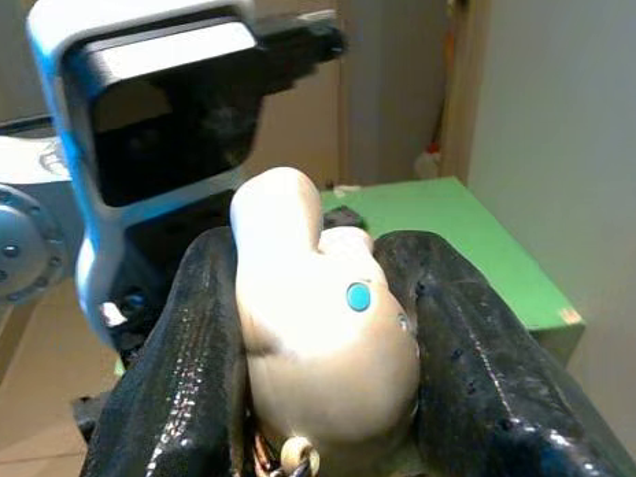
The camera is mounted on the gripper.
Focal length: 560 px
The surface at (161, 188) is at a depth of 13.2 centimetres.
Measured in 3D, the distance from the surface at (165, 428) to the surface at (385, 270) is 3.9 centimetres.
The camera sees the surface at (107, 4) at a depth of 10.8 centimetres.
